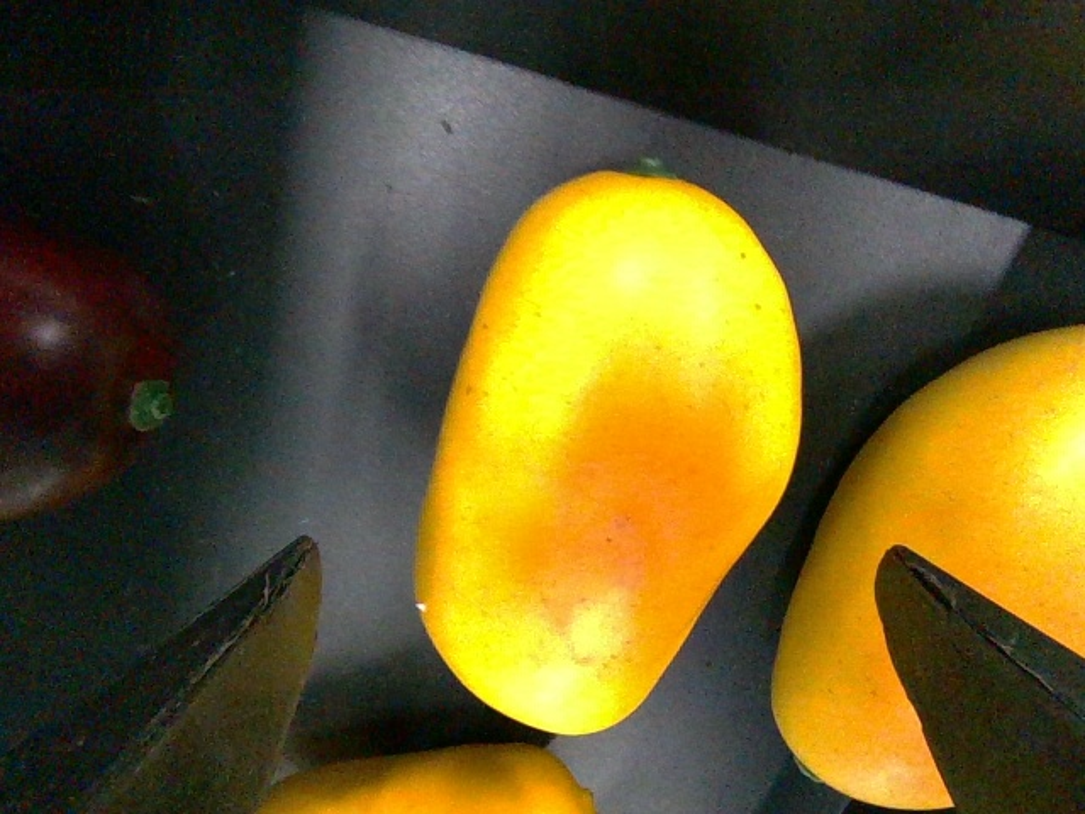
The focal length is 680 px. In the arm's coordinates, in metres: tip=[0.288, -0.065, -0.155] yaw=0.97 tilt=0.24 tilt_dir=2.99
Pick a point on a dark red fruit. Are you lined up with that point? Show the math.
Dark red fruit: pixel (60, 390)
Where the gripper would land: (597, 530)
Error right in the picture ≈ -0.088 m
Error up in the picture ≈ 0.021 m
Picture right, in the arm's axes = (cos(yaw), sin(yaw)) = (cos(0.97), sin(0.97)) = (0.565, 0.825)
Picture up, in the arm's axes = (-sin(yaw), cos(yaw)) = (-0.825, 0.565)
Move = error right · picture right + error up · picture up = -0.088 · (0.565, 0.825) + 0.021 · (-0.825, 0.565) = (-0.067, -0.061) m
Target = tip + move = (0.288, -0.065) + (-0.067, -0.061) = (0.221, -0.126) m
Distance to move = √((-0.067)² + (-0.061)²) = 0.091 m
Lined up (within 0.02 m)? 0.091 ≥ 0.02, so no
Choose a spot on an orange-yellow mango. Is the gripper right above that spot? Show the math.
Orange-yellow mango: pixel (611, 441)
Where the gripper would land: (597, 530)
Error right in the picture ≈ 0.002 m
Error up in the picture ≈ 0.015 m
Picture right, in the arm's axes = (cos(yaw), sin(yaw)) = (cos(0.97), sin(0.97)) = (0.565, 0.825)
Picture up, in the arm's axes = (-sin(yaw), cos(yaw)) = (-0.825, 0.565)
Move = error right · picture right + error up · picture up = 0.002 · (0.565, 0.825) + 0.015 · (-0.825, 0.565) = (-0.011, 0.010) m
Target = tip + move = (0.288, -0.065) + (-0.011, 0.010) = (0.277, -0.055) m
Distance to move = √((-0.011)² + 0.010²) = 0.015 m
Lined up (within 0.02 m)? 0.015 < 0.02, so yes
